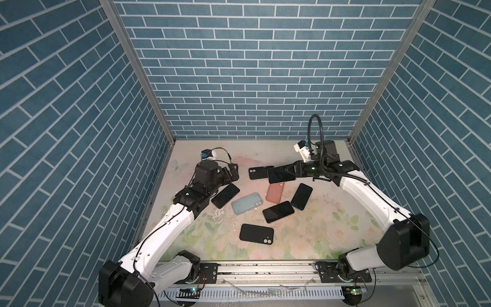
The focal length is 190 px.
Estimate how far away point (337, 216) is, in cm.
91.5
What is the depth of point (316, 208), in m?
0.944
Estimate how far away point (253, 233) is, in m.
0.855
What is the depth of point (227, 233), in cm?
85.8
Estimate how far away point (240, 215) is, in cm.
90.7
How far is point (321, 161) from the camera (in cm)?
63.8
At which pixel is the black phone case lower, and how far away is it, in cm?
(249, 233), 85.6 cm
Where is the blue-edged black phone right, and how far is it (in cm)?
(300, 202), 94.0 cm
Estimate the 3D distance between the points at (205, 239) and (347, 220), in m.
0.666
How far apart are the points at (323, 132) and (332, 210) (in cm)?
49.9
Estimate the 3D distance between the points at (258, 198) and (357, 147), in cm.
74.8
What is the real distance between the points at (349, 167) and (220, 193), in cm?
63.7
